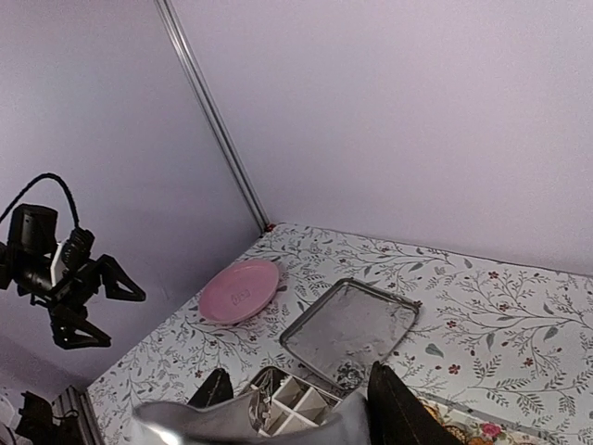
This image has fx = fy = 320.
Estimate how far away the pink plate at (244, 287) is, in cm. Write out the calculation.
Real size: about 19.6 cm
Edge pixels: (201, 313), (278, 270)
Size in the image = sqrt((278 - 201)^2 + (313 - 270)^2) = 88 px
Distance = focal length * real size / size in the image = 320 * 19.6 / 88 = 71.3 cm
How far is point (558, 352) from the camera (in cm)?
30.1
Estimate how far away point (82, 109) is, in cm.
57.3
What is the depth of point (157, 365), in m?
0.576
